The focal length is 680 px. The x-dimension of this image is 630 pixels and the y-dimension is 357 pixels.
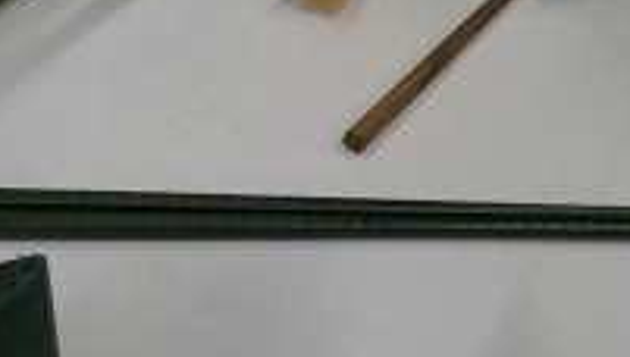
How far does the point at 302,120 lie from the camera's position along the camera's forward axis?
199mm

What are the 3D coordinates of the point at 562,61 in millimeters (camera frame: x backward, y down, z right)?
(-234, -40, 84)

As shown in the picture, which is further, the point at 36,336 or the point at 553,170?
the point at 553,170

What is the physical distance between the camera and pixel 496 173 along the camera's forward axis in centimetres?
19.2

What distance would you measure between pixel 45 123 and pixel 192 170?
0.04 m

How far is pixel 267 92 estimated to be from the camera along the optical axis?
20.7cm

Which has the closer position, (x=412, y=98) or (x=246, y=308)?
(x=246, y=308)

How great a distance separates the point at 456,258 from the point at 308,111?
0.06 meters

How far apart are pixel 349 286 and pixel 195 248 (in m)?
0.04

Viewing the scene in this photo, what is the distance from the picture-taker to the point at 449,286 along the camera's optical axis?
0.534 feet

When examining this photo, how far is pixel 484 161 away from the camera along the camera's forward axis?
19.5 centimetres

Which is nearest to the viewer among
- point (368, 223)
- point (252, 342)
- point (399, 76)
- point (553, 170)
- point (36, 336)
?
point (36, 336)

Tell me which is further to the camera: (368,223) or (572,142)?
(572,142)

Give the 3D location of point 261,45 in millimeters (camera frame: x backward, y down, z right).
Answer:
(-223, -42, -17)

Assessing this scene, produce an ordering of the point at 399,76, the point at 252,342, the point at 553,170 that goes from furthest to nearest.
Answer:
1. the point at 399,76
2. the point at 553,170
3. the point at 252,342

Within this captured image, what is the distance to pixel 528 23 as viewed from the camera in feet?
0.81

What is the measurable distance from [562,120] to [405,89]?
0.163ft

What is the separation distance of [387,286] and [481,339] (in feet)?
0.08

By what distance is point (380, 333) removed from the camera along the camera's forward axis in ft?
0.50

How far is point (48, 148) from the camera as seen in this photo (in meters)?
0.18

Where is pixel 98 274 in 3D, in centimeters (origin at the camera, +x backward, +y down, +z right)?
(-15.6, 2.2, -5.0)

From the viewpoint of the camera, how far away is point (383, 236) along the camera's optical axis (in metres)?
0.17

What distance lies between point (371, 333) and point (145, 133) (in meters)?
0.09
